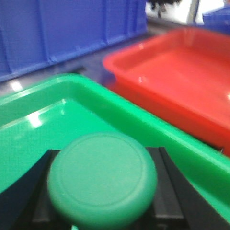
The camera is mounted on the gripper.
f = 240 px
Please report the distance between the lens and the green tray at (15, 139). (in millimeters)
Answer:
About 264 mm from the camera.
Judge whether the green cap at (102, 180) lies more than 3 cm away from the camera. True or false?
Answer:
True.
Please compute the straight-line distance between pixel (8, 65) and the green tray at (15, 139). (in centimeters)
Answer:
Estimated: 14.6 cm.
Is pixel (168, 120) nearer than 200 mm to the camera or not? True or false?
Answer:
False.
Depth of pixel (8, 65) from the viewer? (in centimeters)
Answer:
Estimated at 35.4 cm.
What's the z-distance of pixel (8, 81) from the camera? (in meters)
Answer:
About 0.358 m from the camera.
